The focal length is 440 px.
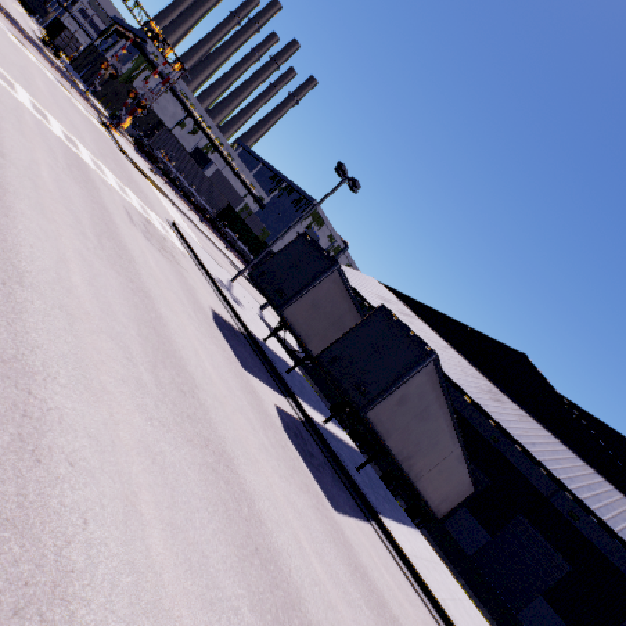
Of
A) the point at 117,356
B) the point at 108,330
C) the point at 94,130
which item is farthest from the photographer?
the point at 94,130

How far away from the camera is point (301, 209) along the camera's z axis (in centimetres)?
7583

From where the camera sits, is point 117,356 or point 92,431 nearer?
point 92,431

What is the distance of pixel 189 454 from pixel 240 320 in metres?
13.1

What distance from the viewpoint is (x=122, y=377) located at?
6.26 meters

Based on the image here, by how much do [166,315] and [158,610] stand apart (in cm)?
774

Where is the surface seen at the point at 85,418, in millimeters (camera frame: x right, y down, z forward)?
(-2515, 1167, 4776)

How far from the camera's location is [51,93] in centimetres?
2428

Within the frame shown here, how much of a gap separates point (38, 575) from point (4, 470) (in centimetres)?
88

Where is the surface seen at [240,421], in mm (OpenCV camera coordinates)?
(-1562, 2312, 9323)

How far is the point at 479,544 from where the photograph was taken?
23.2 m

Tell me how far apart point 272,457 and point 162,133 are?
48174 millimetres

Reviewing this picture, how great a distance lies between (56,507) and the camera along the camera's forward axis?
11.6 ft

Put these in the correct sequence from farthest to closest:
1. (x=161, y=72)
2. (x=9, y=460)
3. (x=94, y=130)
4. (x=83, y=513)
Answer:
(x=161, y=72)
(x=94, y=130)
(x=83, y=513)
(x=9, y=460)

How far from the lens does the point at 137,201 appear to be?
833 inches

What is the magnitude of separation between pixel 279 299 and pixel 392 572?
915 centimetres

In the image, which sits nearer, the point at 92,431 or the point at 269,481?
the point at 92,431

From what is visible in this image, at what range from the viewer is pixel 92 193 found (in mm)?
13790

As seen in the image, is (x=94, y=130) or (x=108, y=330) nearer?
(x=108, y=330)

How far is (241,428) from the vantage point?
907 centimetres

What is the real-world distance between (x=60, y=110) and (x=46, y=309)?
21.2 m

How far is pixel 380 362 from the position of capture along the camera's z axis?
13356mm

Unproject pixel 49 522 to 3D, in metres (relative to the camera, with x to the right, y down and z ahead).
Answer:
(-2.08, 1.65, 3.38)
